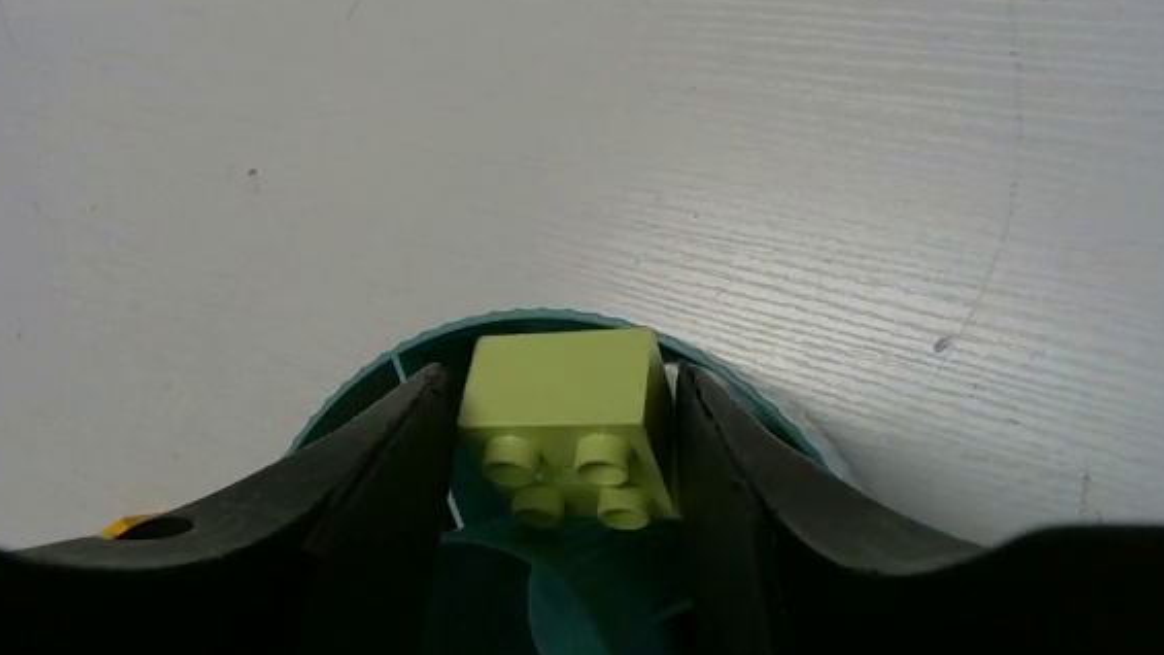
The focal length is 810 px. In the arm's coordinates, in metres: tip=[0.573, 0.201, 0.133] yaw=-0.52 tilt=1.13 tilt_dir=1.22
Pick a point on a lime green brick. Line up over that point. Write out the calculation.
Lime green brick: at (563, 408)
Going straight down, the gripper lands at: (564, 386)
Offset right in the image ≈ 0.007 m
Offset up in the image ≈ -0.005 m
Image right, in the arm's axes = (cos(yaw), sin(yaw)) = (cos(-0.52), sin(-0.52)) = (0.868, -0.497)
Image up, in the arm's axes = (-sin(yaw), cos(yaw)) = (0.497, 0.868)
Move = offset right * image right + offset up * image up = 0.007 * (0.868, -0.497) + (-0.005) * (0.497, 0.868) = (0.004, -0.008) m
New position = tip + move = (0.573, 0.201) + (0.004, -0.008) = (0.577, 0.193) m
Distance to move = sqrt(0.004^2 + (-0.008)^2) = 0.009 m
Lined up to begin with (within 0.02 m)? 0.009 < 0.02, so yes
